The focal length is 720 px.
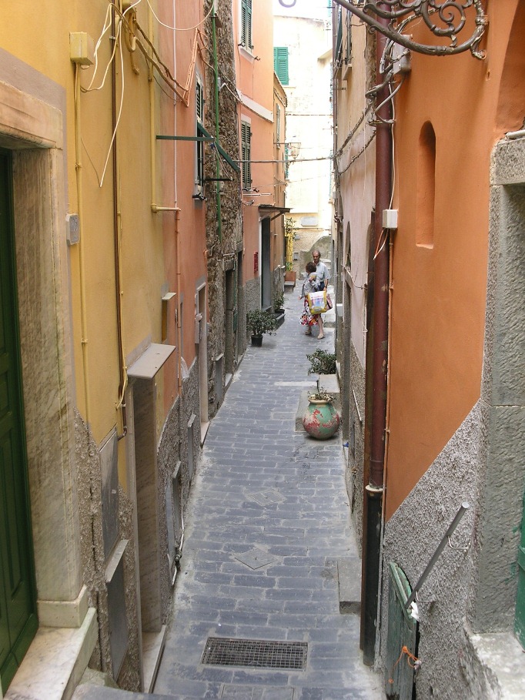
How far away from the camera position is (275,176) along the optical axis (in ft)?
81.6

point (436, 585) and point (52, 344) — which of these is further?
point (436, 585)

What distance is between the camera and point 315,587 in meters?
7.45

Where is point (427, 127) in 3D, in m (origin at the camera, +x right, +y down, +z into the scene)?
(1.03, -1.39, 4.48)

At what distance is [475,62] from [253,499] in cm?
704

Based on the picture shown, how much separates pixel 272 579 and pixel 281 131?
22.2 metres

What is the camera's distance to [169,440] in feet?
23.9

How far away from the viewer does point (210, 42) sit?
37.5ft

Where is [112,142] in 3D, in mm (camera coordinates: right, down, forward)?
(-928, -1289, 4438)

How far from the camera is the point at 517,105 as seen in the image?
294 centimetres

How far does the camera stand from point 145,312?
5742mm

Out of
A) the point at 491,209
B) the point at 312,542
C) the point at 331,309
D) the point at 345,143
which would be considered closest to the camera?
the point at 491,209

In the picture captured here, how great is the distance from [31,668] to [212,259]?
9.25m

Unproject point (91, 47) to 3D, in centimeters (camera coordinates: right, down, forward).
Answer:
(-91, -162, 383)

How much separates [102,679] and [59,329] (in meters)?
1.84

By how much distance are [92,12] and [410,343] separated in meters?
2.85

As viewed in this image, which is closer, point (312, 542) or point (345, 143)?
point (312, 542)

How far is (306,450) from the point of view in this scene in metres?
11.2

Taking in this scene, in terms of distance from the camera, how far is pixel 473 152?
11.1 ft

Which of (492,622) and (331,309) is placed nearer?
(492,622)

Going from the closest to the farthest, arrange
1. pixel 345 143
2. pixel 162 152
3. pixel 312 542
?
pixel 162 152
pixel 312 542
pixel 345 143

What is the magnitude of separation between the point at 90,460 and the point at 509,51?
9.20 ft

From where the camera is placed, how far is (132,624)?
521 cm
